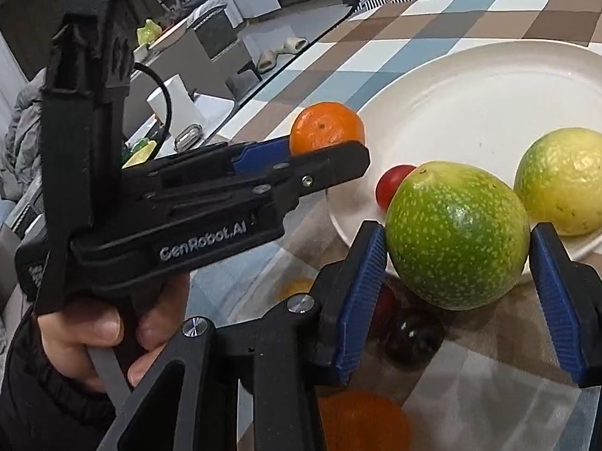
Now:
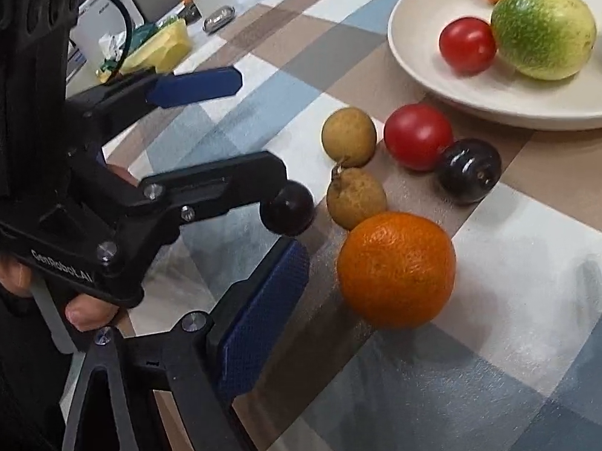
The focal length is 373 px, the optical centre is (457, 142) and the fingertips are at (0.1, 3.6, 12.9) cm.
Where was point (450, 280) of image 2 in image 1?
[405, 445]
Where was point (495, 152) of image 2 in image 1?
[435, 320]
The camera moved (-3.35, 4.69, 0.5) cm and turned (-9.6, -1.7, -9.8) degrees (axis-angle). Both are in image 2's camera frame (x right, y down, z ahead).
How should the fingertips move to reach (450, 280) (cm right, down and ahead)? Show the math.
Same point in image 1: (405, 445)
Lens distortion: too large to triangulate
Depth by eye ≈ 12.7 cm
Right of the camera ≈ -0.2 cm
Down from the camera ≈ 5.0 cm
From the fingertips = (right, down, depth) - fingertips = (-0.2, 5.0, 12.7) - (0.1, 3.6, 12.9) = (-0.3, 1.4, -0.2) cm
Between the fingers? maybe
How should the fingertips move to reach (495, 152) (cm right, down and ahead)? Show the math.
Same point in image 1: (435, 320)
Lens distortion: too large to triangulate
Depth by eye ≈ 16.5 cm
Right of the camera = (x - centre x) × depth / focal length = (495 - 457) × 16.5 / 373 = 1.7 cm
Down from the camera = (y - centre y) × depth / focal length = (152 - 142) × 16.5 / 373 = 0.4 cm
From the fingertips = (right, down, depth) - fingertips = (1.7, 0.4, 16.5) - (0.1, 3.6, 12.9) = (1.6, -3.2, 3.6) cm
Between the fingers? no
